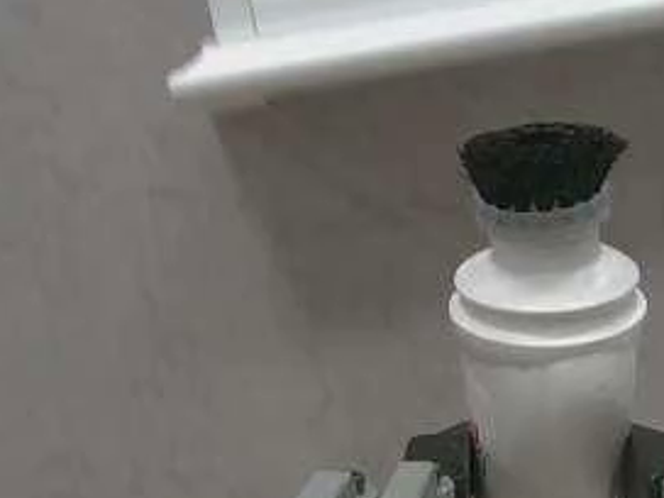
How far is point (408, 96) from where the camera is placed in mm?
505

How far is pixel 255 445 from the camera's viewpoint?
0.524 meters

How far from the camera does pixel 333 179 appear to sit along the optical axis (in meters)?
0.510

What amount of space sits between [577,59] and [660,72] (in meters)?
0.048

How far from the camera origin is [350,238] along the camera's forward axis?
1.683 ft

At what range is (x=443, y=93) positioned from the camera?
0.504 meters

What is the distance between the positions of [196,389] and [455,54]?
22.6 centimetres

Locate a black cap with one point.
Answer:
[543,167]

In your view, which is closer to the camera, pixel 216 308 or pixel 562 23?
pixel 562 23

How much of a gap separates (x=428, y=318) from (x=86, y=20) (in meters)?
0.230

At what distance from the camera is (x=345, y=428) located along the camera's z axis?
523mm

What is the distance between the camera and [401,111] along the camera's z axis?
0.506 meters

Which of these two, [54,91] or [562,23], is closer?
[562,23]

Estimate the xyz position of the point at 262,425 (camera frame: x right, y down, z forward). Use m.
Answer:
(-0.035, 0.094, 0.523)

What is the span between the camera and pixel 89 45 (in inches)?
19.84

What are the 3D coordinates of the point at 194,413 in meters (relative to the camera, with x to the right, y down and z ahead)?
(-0.070, 0.086, 0.522)

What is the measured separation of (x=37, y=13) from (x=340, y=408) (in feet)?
0.826
